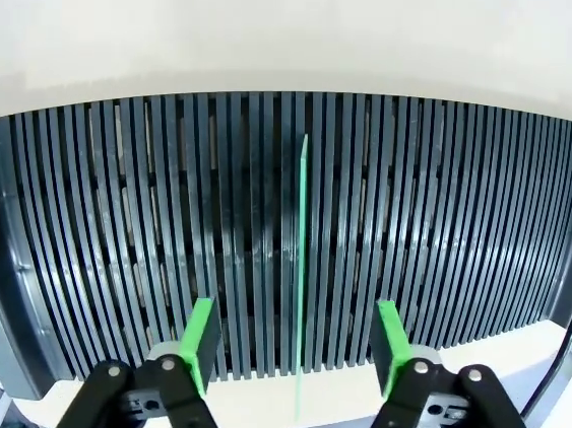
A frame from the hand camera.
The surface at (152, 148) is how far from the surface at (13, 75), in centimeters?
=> 10.5 cm
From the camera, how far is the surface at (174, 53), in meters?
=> 0.175 m
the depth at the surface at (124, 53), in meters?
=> 0.169 m
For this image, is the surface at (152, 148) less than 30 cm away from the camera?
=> yes
